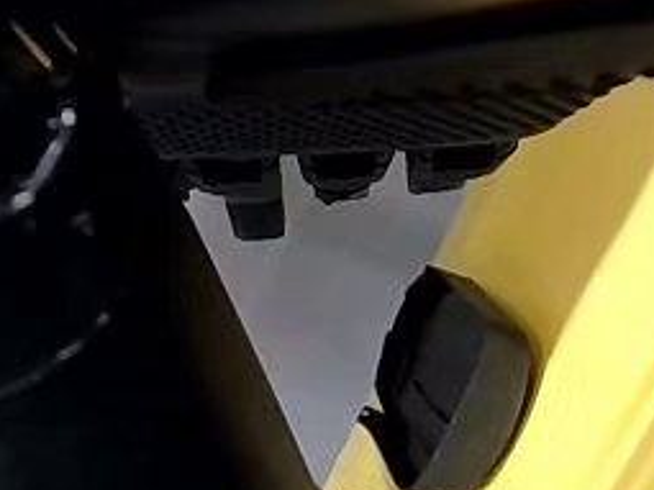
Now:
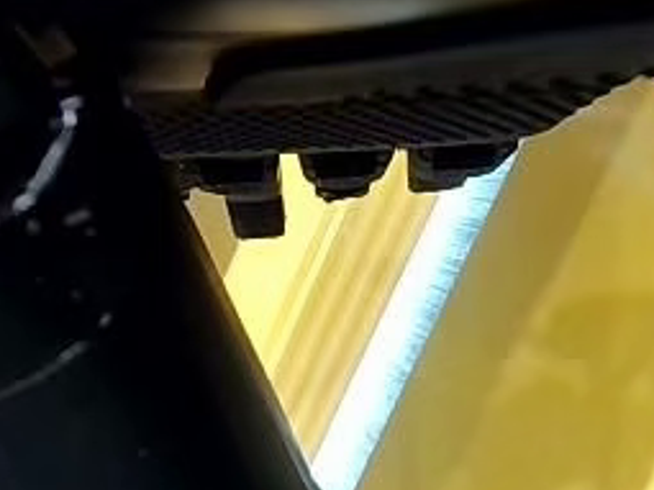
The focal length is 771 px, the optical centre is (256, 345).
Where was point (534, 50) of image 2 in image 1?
on the gripper
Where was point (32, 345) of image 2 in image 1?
on the gripper
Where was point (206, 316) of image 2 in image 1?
on the gripper
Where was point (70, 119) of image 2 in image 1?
on the gripper
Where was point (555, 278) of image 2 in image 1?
out of view
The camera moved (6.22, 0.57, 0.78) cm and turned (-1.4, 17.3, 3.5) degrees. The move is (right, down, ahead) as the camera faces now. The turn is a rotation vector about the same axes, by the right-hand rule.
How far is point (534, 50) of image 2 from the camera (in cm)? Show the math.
Same point in image 1: it moves with the camera, so can't triangulate
Depth ≈ 6.7 cm
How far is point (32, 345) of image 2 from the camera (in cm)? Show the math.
Same point in image 1: it moves with the camera, so can't triangulate
Depth ≈ 6.0 cm
